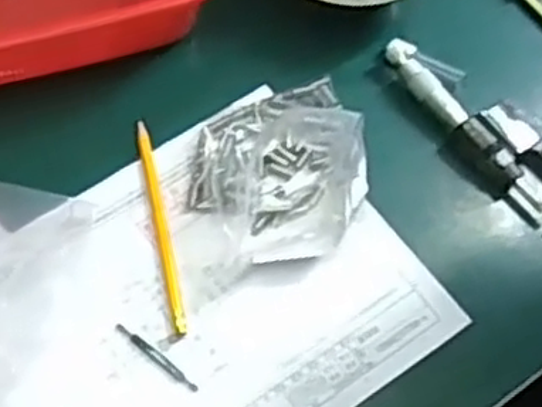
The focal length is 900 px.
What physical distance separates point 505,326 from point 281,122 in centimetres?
19.7

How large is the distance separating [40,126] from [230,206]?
17.3cm

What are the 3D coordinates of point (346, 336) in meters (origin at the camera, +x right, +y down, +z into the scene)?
(0.045, 0.081, 0.556)

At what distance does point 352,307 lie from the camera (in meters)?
0.564

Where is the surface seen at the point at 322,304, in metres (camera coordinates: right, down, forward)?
(0.031, 0.062, 0.562)

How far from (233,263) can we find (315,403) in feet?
0.321

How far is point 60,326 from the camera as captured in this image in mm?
531

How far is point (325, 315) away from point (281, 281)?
0.111ft

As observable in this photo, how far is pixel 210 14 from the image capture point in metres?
0.654

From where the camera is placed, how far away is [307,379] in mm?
540

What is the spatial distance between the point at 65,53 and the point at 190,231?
146mm

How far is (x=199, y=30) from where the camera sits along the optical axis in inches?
25.85

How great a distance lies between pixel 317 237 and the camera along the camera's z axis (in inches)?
22.19

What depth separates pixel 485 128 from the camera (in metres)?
0.606

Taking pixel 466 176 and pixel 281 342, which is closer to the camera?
pixel 281 342

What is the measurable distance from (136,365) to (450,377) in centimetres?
21.9

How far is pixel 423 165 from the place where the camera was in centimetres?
62.7

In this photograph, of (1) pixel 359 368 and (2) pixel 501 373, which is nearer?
(1) pixel 359 368

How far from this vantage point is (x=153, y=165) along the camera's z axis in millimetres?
584

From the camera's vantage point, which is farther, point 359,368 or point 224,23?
point 224,23

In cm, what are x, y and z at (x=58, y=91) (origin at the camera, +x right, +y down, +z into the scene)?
(-15.4, -8.2, 64.6)
